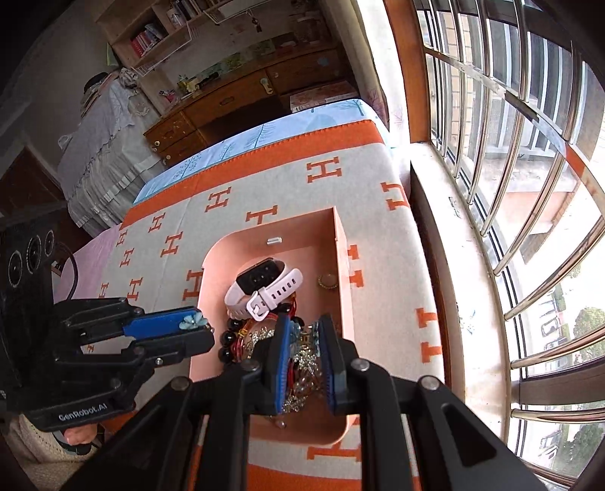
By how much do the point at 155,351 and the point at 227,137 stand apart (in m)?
1.43

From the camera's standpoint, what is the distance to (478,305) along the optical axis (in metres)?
0.43

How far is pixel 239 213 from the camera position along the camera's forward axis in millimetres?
307

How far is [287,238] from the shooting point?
0.22 meters

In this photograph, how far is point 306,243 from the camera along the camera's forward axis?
8.79 inches

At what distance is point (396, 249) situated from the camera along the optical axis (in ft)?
0.67

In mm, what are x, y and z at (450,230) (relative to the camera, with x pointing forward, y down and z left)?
(554, -84, -415)

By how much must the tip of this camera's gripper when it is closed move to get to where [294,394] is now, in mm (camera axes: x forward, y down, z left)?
(27, 67, 8)

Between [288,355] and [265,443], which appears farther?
[265,443]

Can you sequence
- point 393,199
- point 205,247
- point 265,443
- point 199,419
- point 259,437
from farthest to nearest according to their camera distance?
point 205,247, point 393,199, point 265,443, point 259,437, point 199,419

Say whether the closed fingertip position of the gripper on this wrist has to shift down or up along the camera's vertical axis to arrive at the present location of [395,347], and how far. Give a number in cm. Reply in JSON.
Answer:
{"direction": "down", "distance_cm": 3.2}

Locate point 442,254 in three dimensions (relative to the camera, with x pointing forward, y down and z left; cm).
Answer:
(54.9, -1.5, -37.9)

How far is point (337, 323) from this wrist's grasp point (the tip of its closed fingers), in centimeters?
6.4

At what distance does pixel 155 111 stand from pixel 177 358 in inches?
68.65

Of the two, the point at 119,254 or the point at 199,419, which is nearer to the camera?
the point at 199,419

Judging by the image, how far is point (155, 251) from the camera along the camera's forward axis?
35.2cm

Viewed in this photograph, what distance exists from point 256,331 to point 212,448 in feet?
0.53

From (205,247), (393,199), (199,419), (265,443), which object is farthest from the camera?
(205,247)

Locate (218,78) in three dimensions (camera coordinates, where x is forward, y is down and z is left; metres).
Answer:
(1.056, -1.157, 0.541)

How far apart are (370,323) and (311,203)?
156mm

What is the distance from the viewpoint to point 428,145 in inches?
29.18

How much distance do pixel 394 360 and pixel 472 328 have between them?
1.385ft

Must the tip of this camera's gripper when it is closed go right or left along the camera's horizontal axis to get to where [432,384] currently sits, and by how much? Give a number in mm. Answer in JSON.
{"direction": "right", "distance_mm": 45}

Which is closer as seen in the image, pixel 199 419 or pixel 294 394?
pixel 199 419

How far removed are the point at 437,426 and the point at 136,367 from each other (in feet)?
0.44

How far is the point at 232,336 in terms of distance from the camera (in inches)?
7.97

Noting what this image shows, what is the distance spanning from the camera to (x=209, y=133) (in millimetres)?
1105
